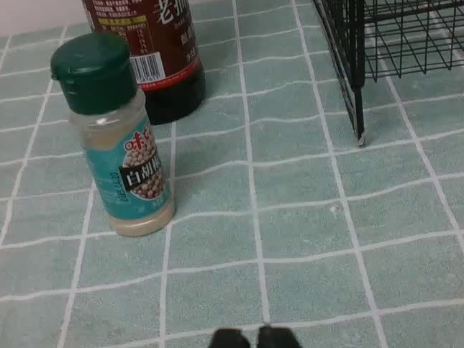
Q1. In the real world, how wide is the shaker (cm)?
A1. around 3.4 centimeters

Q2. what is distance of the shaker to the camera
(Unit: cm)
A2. around 30.8 centimeters

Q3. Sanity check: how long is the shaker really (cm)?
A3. around 10.6 centimeters

